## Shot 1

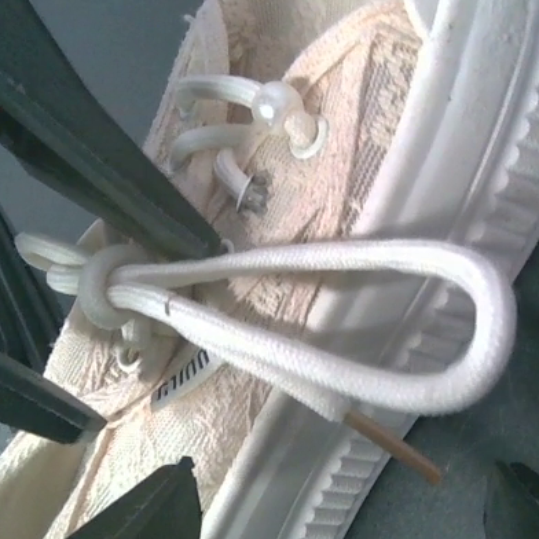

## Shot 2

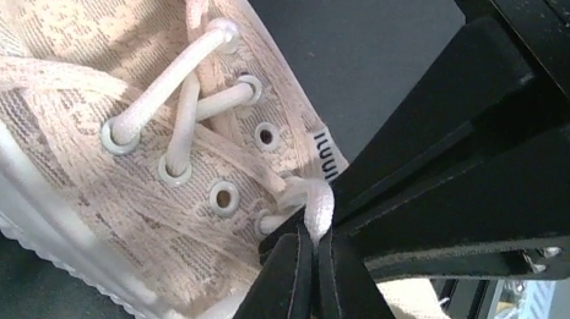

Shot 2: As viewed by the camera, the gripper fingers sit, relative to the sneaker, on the right.
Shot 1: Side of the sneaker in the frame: right.
